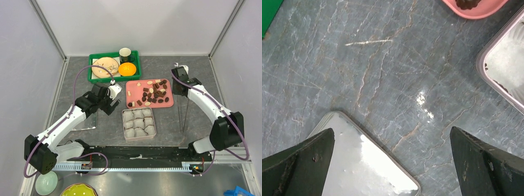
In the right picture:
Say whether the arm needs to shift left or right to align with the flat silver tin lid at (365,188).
Left

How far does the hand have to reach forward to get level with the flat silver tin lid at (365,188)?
About 0.023 meters

